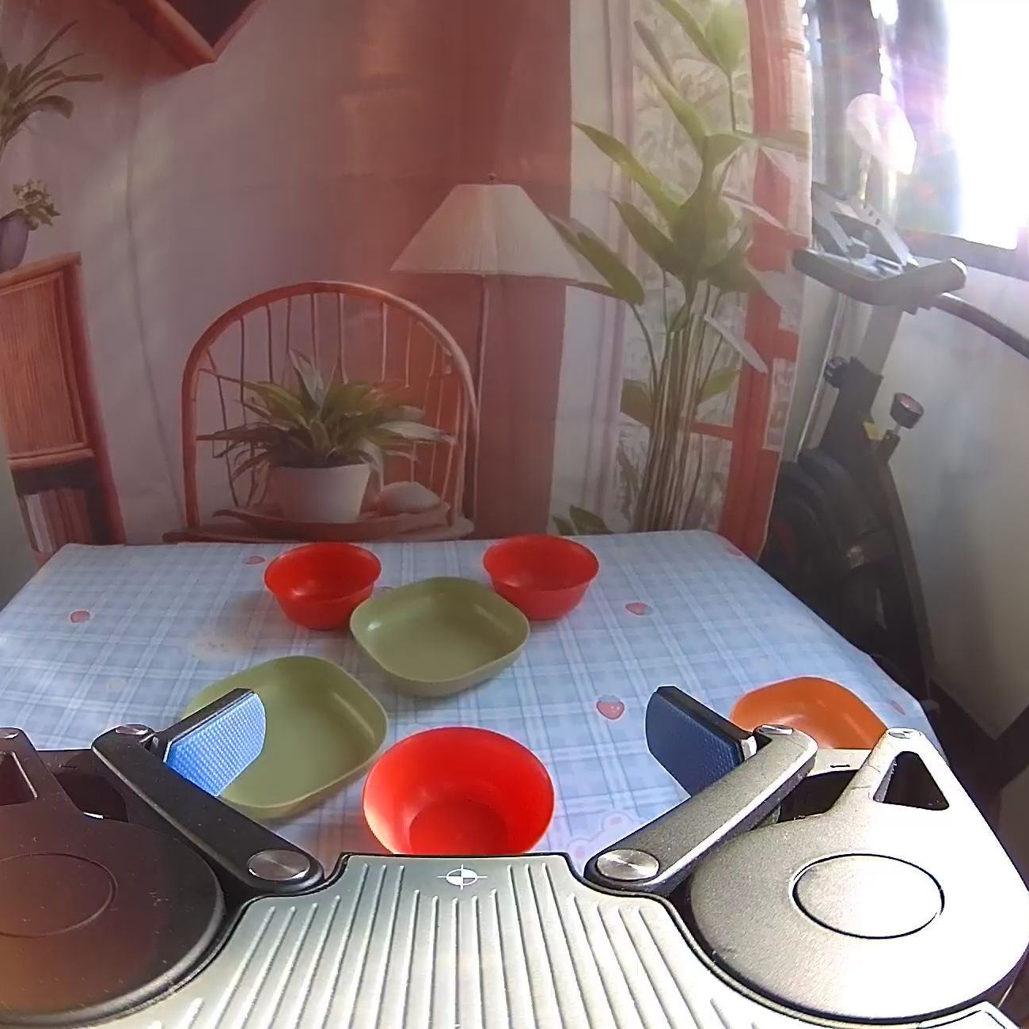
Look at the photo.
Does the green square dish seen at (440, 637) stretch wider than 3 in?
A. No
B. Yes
B
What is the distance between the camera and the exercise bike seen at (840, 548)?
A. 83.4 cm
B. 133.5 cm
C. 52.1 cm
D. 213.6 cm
A
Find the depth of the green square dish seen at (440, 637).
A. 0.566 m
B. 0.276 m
A
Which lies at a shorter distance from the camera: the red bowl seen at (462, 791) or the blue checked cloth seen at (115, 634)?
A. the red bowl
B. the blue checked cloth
A
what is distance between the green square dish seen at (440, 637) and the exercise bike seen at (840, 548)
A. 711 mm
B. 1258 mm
A
